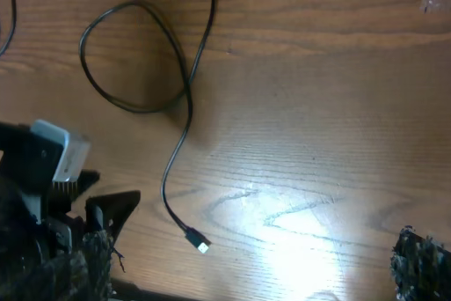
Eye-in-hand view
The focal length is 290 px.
distance, fingertips to the plug (cm) = 36.9
